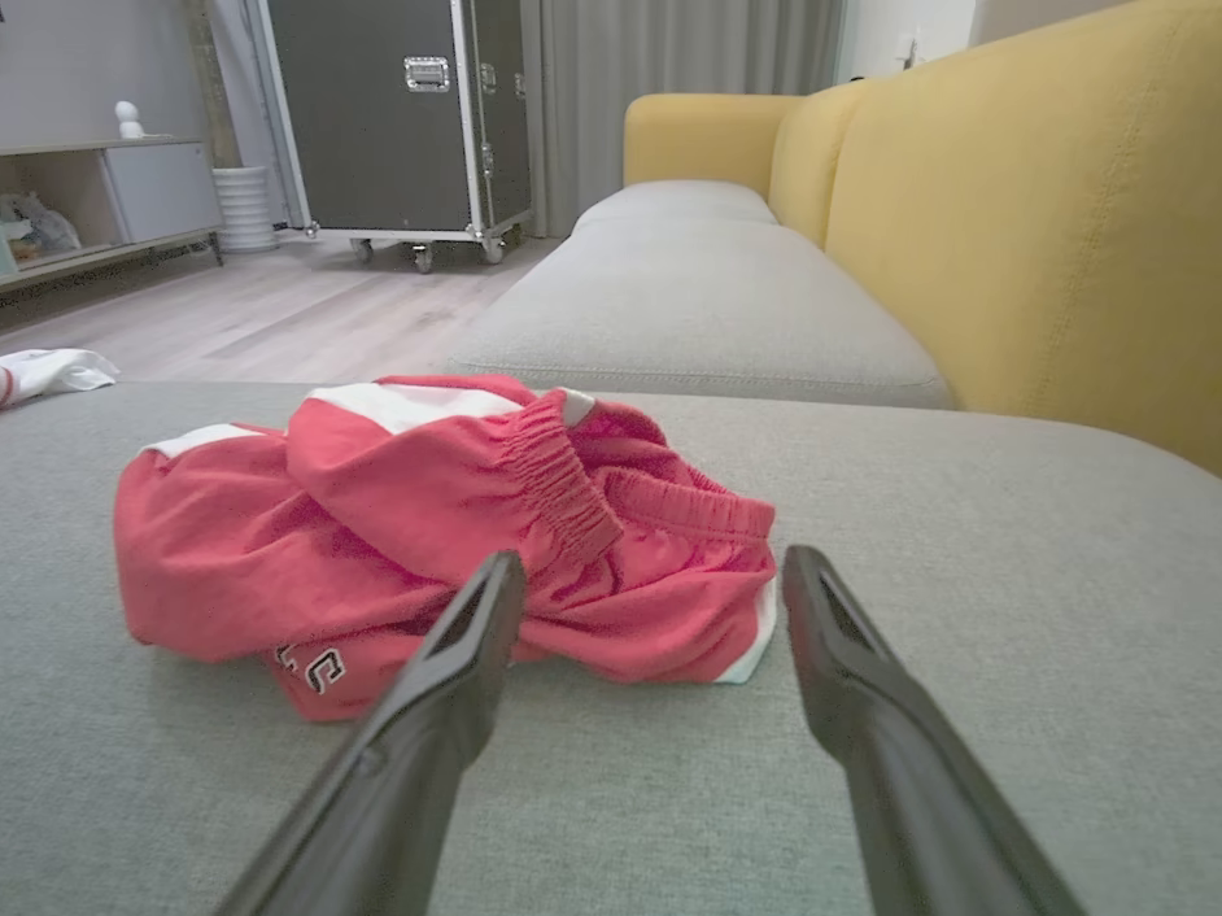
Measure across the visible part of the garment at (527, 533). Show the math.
Actual span ≈ 21.4 cm
Edge pixels: (120, 570), (772, 511)
Span in pixels = sqrt((772 - 120)^2 + (570 - 511)^2) = 655 px
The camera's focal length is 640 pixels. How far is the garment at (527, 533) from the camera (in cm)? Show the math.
Distance from the camera = focal length * actual span / span in pixels = 640 * 21.4 / 655 = 20.9 cm
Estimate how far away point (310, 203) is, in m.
2.485
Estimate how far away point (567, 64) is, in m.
3.152
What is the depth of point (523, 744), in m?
0.200
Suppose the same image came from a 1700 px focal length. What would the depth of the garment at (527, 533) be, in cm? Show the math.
Distance from the camera = focal length * actual span / span in pixels = 1700 * 21.4 / 655 = 55.5 cm
